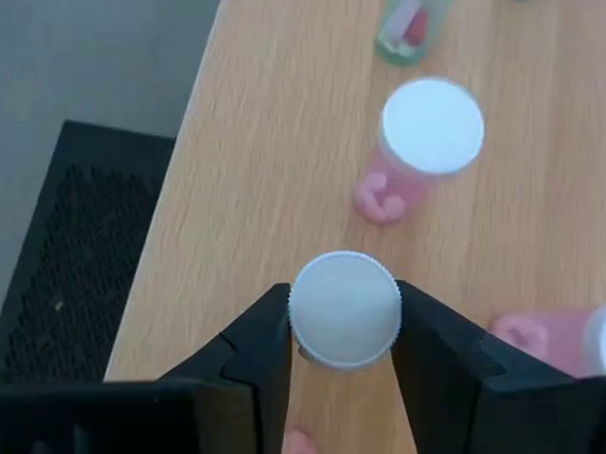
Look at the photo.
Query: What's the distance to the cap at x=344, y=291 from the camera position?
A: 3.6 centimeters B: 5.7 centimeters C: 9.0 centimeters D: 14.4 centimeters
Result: C: 9.0 centimeters
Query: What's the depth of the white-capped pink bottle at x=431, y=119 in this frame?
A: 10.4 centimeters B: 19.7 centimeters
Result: A: 10.4 centimeters
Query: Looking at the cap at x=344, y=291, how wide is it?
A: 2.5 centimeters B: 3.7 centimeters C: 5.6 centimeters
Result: A: 2.5 centimeters
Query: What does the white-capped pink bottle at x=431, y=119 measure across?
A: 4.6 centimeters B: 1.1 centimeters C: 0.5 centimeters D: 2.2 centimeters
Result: D: 2.2 centimeters
